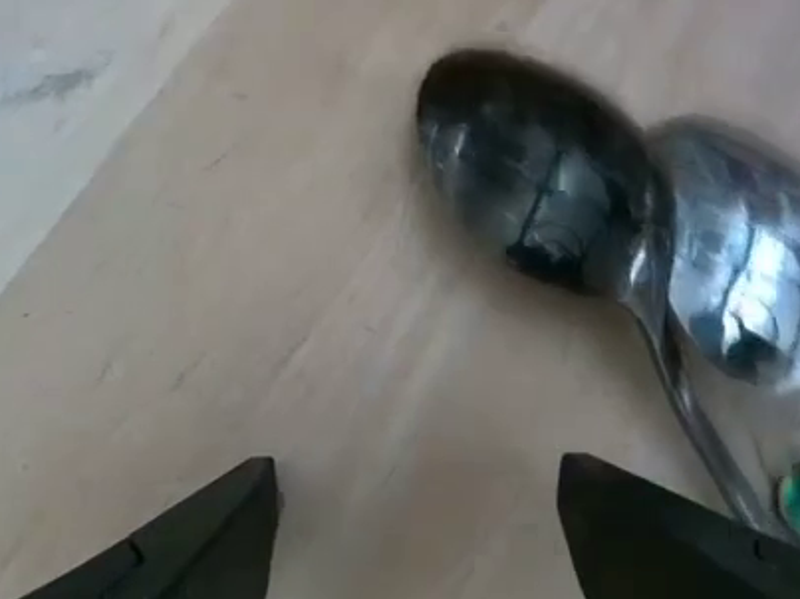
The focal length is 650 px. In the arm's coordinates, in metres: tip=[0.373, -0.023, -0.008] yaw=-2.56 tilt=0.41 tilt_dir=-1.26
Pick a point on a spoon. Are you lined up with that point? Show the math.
Spoon: pixel (781, 288)
Where the gripper would land: (412, 475)
Offset right in the image ≈ 0.057 m
Offset up in the image ≈ 0.031 m
Image right, in the arm's axes = (cos(yaw), sin(yaw)) = (cos(-2.56), sin(-2.56)) = (-0.836, -0.549)
Image up, in the arm's axes = (-sin(yaw), cos(yaw)) = (0.549, -0.836)
Move = offset right · image right + offset up · image up = 0.057 · (-0.836, -0.549) + 0.031 · (0.549, -0.836) = (-0.031, -0.057) m
Goal = tip + move = (0.373, -0.023) + (-0.031, -0.057) = (0.342, -0.080) m
Length of the move = √((-0.031)² + (-0.057)²) = 0.065 m
Lined up (within 0.02 m)? 0.065 ≥ 0.02, so no
